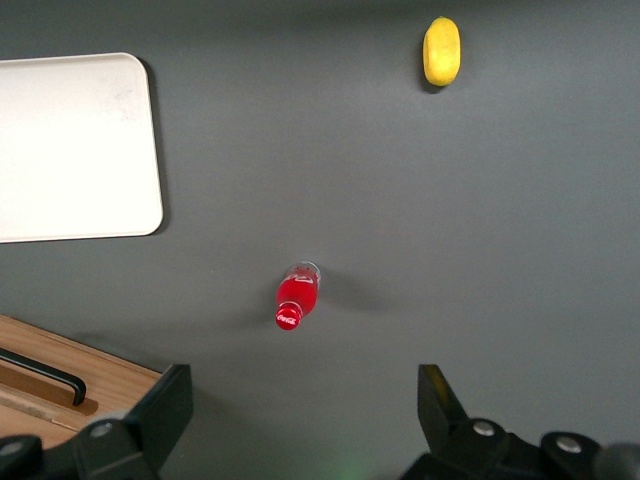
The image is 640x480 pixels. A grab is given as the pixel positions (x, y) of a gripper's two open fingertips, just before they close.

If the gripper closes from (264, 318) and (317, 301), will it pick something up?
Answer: Yes

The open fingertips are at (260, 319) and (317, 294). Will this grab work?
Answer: Yes

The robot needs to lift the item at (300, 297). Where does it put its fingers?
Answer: [[272, 284], [316, 328]]

